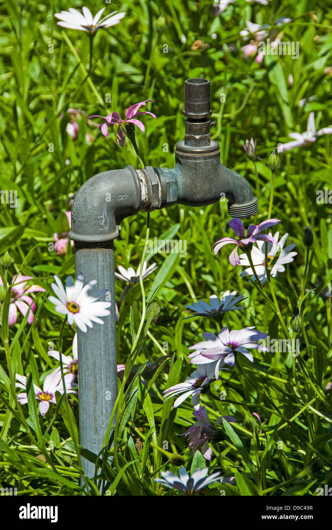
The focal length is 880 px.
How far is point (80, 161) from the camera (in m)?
0.943
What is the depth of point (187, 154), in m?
0.614
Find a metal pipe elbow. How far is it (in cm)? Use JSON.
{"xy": [104, 207], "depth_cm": 58.8}
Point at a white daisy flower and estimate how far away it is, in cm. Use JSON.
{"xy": [87, 20], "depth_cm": 76.2}
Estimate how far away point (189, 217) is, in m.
0.916
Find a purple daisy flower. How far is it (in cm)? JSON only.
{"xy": [226, 346], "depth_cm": 58.7}
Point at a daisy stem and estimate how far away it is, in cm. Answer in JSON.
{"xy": [141, 283], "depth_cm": 60.5}
